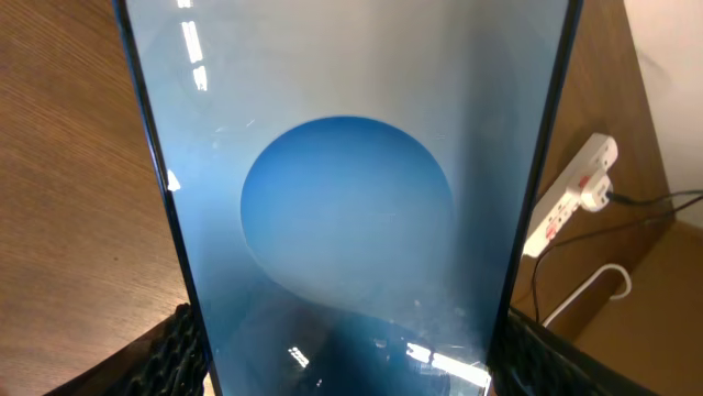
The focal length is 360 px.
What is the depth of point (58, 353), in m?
0.31
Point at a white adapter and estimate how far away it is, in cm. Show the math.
Position in the image: (582, 185)
Opposite edges: (530, 256), (617, 147)
Span in the image = sqrt((617 - 530)^2 + (256 - 147)^2) = 139 px
True span: about 21.1 cm
Depth = focal length * true span / span in the image = 360 * 21.1 / 139 = 54.6 cm
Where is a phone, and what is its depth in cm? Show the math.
Position in the image: (349, 116)
Opposite edges: (163, 197), (534, 197)
Span in the image = 534 - 163 = 371 px
True span: about 8.2 cm
Depth = focal length * true span / span in the image = 360 * 8.2 / 371 = 8.0 cm
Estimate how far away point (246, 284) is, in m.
0.09
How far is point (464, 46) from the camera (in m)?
0.07
